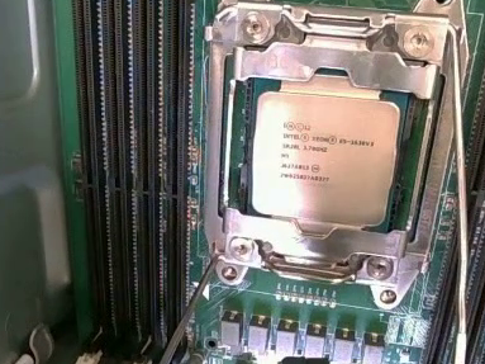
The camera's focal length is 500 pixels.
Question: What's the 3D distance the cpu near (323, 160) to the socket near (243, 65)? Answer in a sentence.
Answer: The segment joining the cpu and the socket has a length of 3.7 cm.

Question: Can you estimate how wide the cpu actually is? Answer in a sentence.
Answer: The estimated width of the cpu is 4.4 cm.

